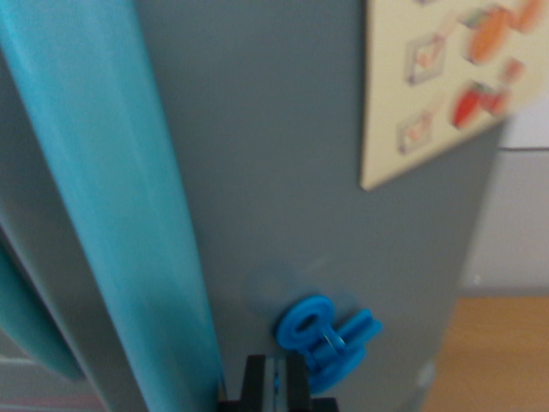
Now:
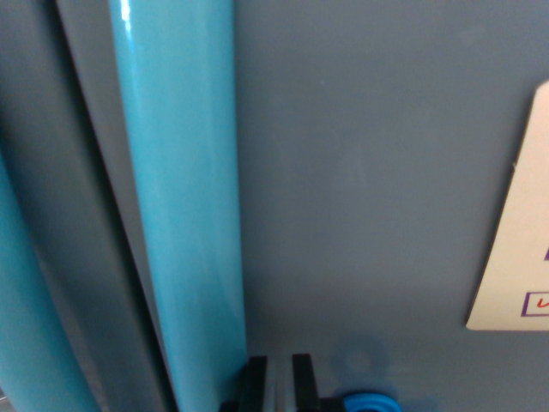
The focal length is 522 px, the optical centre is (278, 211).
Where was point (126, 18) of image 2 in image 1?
out of view
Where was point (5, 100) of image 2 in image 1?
out of view
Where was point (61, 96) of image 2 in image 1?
out of view
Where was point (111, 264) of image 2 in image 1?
out of view
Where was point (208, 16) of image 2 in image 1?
out of view
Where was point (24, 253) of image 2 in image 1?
out of view
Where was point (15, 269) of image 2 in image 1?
out of view
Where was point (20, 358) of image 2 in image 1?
out of view
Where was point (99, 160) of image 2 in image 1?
out of view
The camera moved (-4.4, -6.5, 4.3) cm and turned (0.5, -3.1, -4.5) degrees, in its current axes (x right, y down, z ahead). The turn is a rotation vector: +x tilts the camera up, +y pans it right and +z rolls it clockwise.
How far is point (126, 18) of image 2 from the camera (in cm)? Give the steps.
Same point in image 1: out of view, so can't triangulate
Estimated depth ≈ 10.1 cm
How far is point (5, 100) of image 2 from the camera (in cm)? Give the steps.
Same point in image 1: out of view, so can't triangulate
Estimated depth ≈ 12.8 cm
